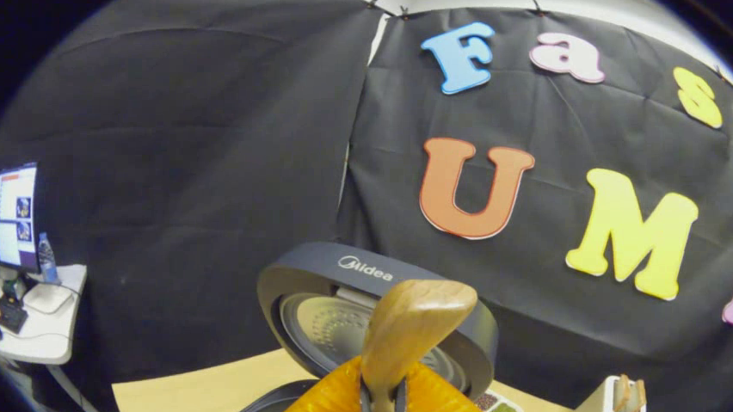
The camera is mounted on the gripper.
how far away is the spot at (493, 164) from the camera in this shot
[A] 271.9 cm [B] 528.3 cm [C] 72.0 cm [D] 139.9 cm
C

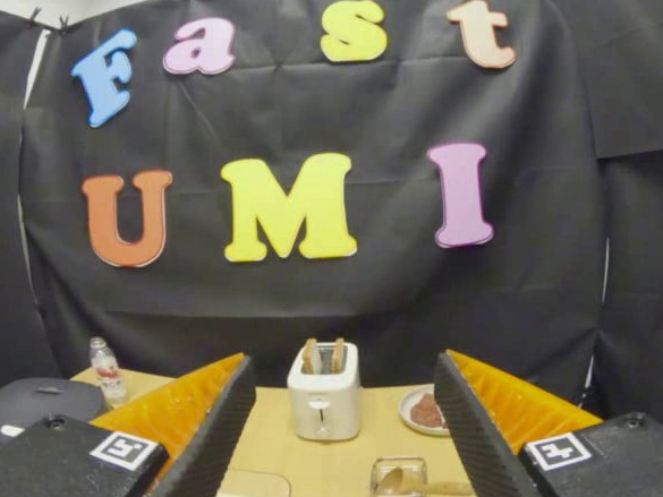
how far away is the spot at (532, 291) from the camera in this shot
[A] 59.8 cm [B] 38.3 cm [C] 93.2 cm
C

